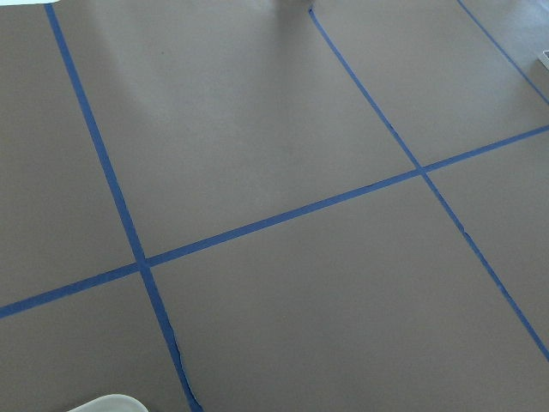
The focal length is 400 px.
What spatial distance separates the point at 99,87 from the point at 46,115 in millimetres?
73

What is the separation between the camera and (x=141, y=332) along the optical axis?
0.369 metres

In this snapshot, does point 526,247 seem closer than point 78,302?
No

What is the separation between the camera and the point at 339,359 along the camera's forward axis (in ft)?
1.338

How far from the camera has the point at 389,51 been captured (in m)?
0.695

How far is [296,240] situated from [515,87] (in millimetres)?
586

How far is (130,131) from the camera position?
47.1cm

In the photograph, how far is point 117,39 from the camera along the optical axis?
536 millimetres

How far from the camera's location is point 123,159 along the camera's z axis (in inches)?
17.75

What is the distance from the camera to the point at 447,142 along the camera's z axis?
2.036 feet

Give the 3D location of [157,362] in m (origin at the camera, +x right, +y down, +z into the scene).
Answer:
(-0.106, 0.140, 0.361)

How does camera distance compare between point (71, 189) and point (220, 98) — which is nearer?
point (71, 189)

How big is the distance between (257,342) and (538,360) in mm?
344

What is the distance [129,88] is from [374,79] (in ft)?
1.240

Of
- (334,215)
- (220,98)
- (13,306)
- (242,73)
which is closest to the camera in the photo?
(13,306)

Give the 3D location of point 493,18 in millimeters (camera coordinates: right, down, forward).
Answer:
(479, -416, 870)

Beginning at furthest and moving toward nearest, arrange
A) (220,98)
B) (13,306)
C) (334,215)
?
(220,98) → (334,215) → (13,306)

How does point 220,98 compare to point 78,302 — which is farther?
point 220,98

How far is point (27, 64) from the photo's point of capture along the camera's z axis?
476 mm

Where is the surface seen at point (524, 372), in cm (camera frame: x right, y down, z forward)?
(29.0, 19.0, 46.0)

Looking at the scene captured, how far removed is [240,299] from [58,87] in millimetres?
330

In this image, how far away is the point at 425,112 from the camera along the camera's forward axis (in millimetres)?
642

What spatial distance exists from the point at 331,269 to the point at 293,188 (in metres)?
0.111
